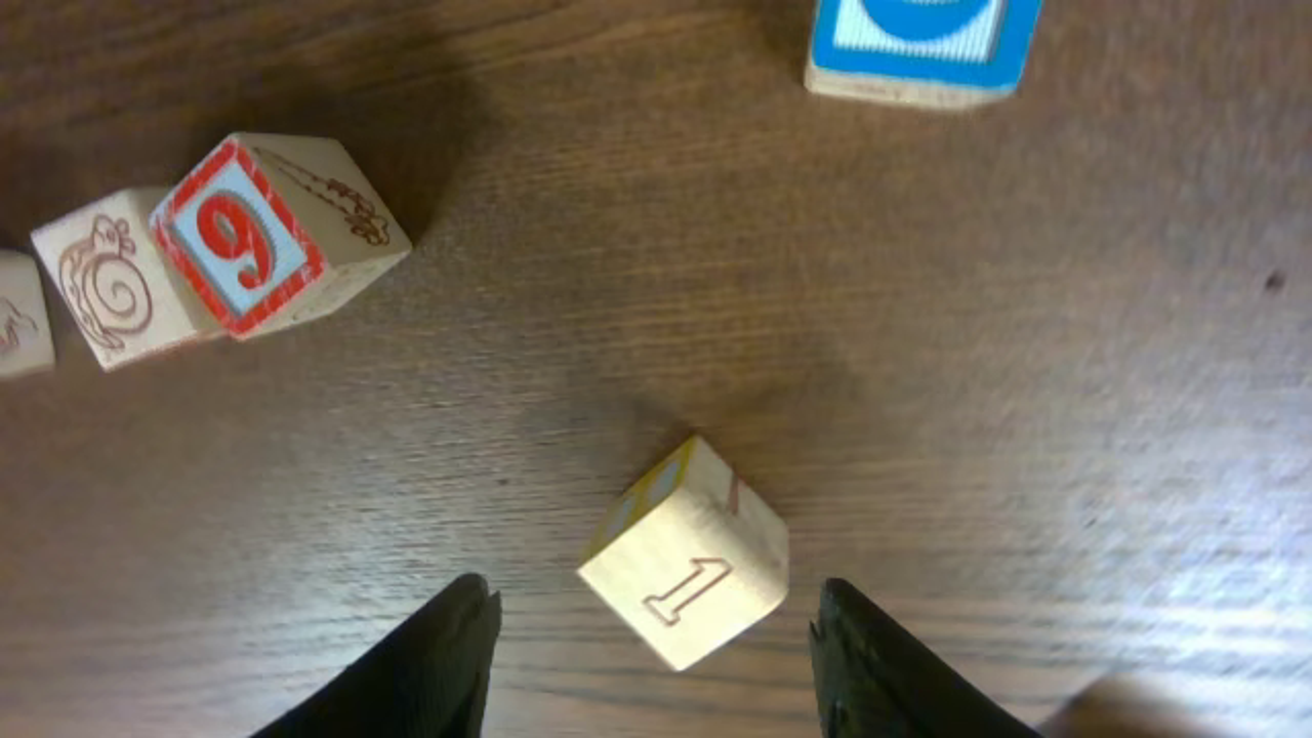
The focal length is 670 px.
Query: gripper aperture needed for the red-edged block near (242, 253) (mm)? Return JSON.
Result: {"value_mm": 30}
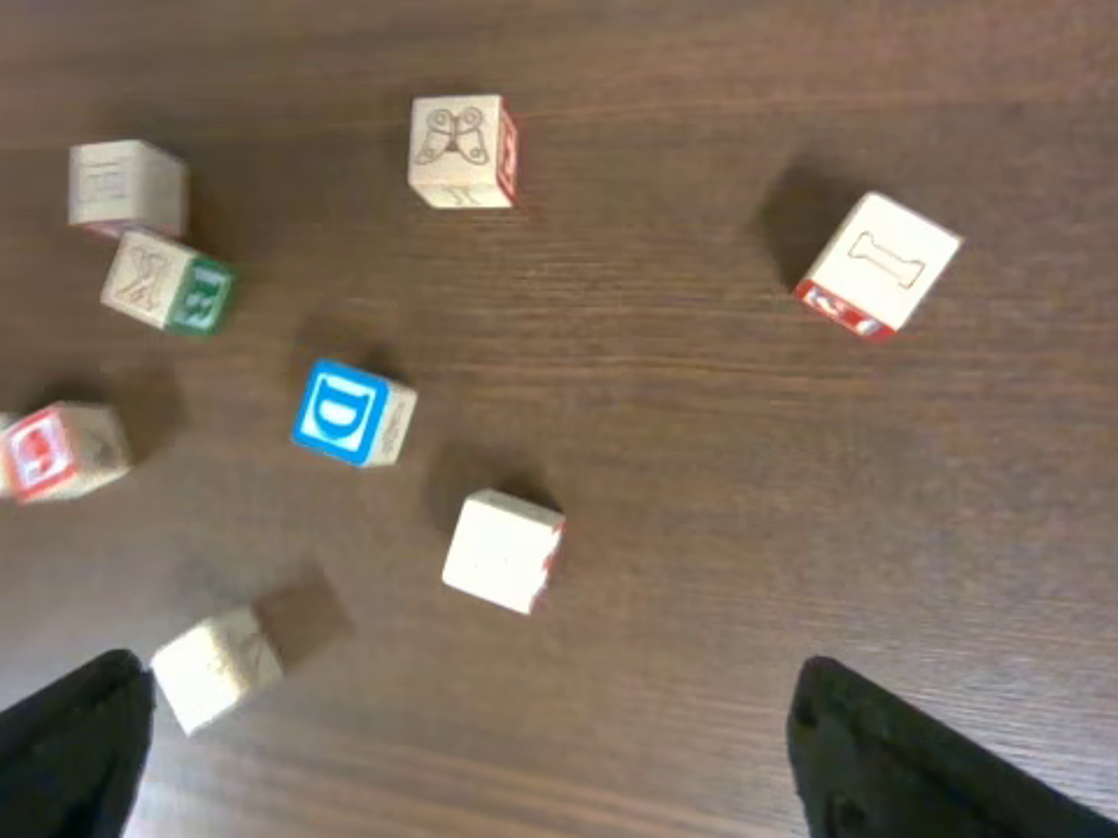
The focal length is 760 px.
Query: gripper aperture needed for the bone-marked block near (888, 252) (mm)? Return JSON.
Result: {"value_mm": 30}
